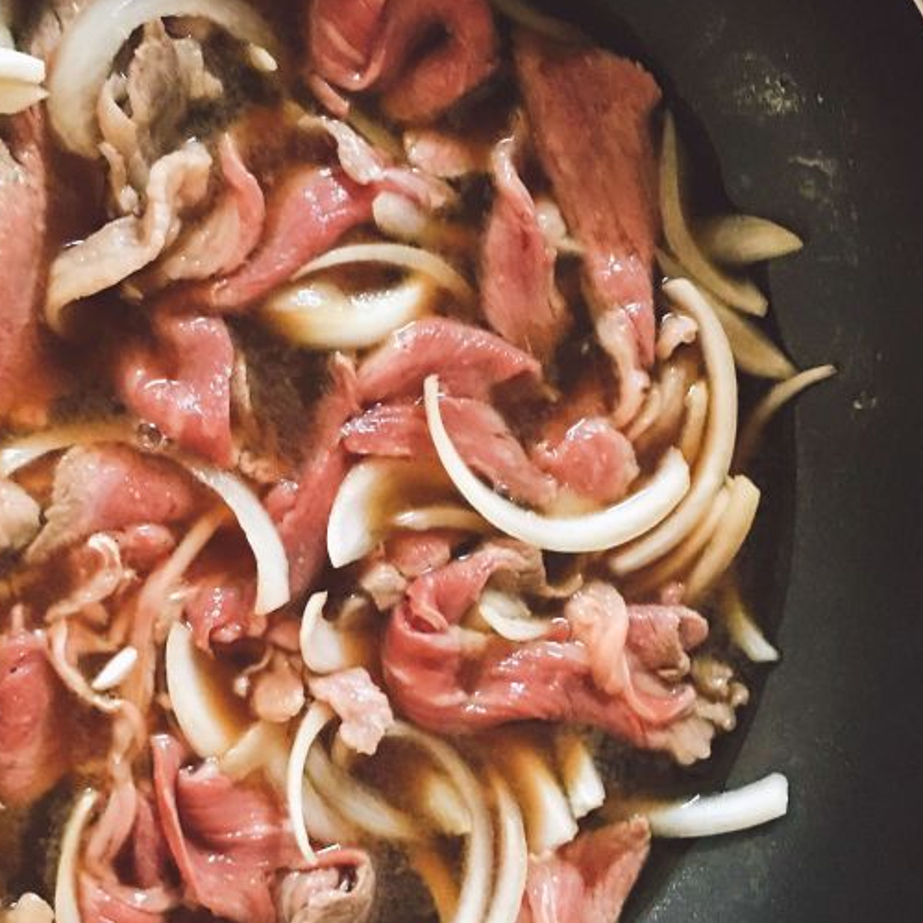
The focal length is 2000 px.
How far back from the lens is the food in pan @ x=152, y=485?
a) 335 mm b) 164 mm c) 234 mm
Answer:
a) 335 mm
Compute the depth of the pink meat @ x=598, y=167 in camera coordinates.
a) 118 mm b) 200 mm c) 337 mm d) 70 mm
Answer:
c) 337 mm
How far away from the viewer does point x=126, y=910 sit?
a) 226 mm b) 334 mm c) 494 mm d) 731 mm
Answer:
b) 334 mm
